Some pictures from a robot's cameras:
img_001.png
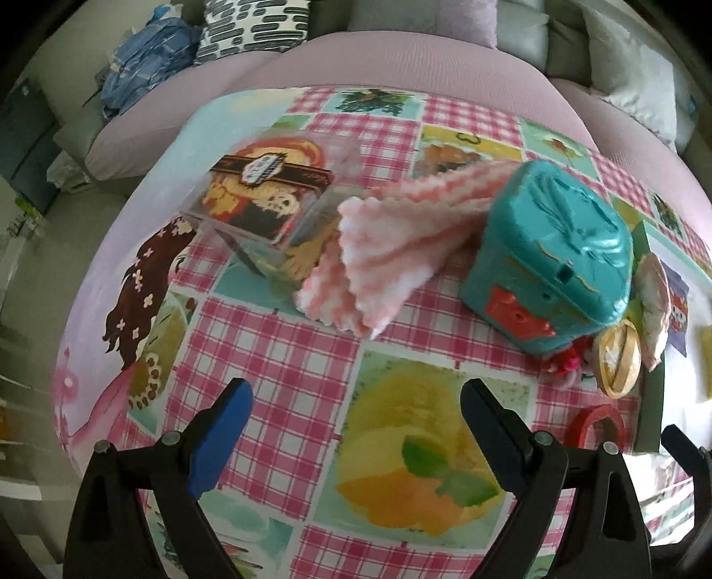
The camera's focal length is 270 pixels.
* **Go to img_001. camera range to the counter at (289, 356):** 16.6 cm
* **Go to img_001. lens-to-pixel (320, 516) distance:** 12.7 cm
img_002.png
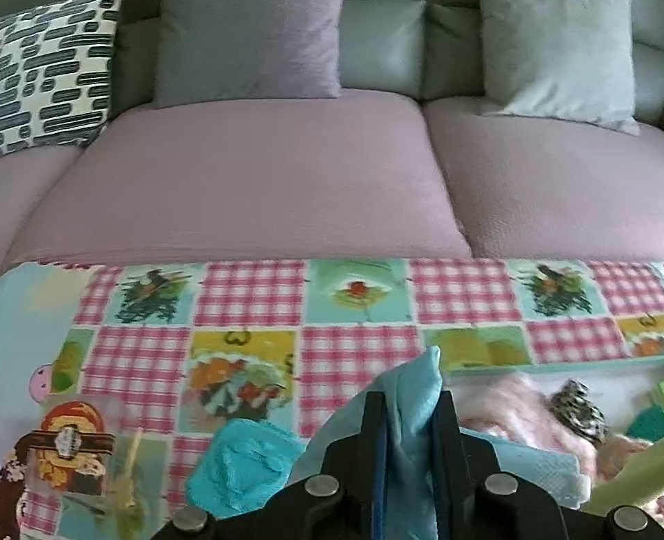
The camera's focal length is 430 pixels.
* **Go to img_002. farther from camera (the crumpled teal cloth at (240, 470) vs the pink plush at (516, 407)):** the pink plush
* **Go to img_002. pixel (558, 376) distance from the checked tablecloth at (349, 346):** 21.5 cm
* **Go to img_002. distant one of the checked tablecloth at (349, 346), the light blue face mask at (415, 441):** the checked tablecloth
